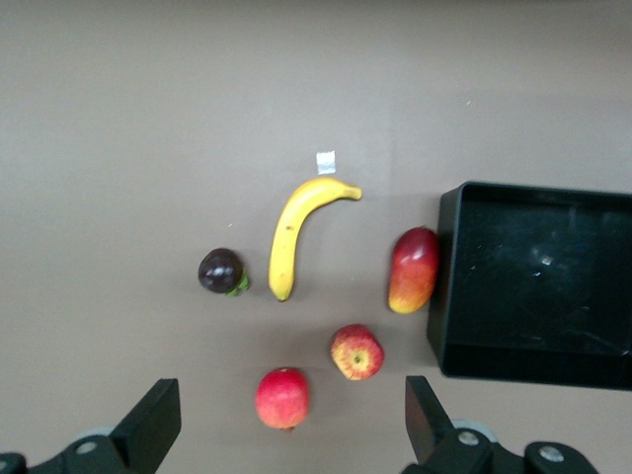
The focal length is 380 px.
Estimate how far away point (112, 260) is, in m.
0.556
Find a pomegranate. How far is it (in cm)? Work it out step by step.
Location: (281, 399)
Endpoints: (255, 395), (308, 402)
Size in pixels = sqrt((308 - 255)**2 + (402 - 395)**2) = 53 px
Real size ~ 7.3 cm
Distance from the camera = focal length * real size / size in pixels = 380 * 7.3 / 53 = 52.3 cm
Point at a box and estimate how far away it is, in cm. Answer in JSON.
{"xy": [531, 300], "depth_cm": 55.5}
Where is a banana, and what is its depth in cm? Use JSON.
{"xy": [319, 192], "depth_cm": 50.8}
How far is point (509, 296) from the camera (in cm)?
55.5
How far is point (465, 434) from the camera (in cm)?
10.4
